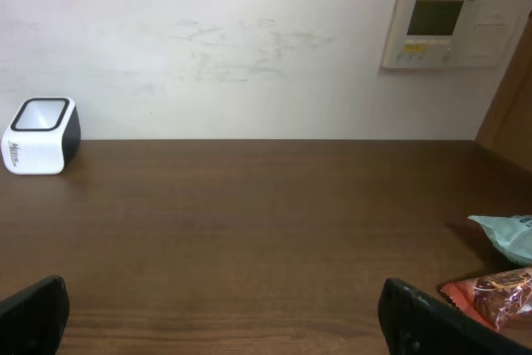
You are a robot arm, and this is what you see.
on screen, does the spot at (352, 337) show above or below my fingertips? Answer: The spot at (352, 337) appears below the fingertips in the photo.
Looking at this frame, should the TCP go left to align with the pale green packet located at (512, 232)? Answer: Nope
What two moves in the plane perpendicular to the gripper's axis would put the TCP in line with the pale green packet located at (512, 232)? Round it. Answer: The alignment correction needed for the pale green packet located at (512, 232) in the end effector's frame is 30 centimeters to the right and 12 centimeters down.
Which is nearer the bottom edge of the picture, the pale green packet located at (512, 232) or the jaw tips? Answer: The jaw tips are closer to the bottom edge than the pale green packet located at (512, 232).
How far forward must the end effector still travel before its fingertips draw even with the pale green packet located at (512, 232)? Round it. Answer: The pale green packet located at (512, 232) lies ahead of the gripper tips, along the gripper axis, by 21 centimeters.
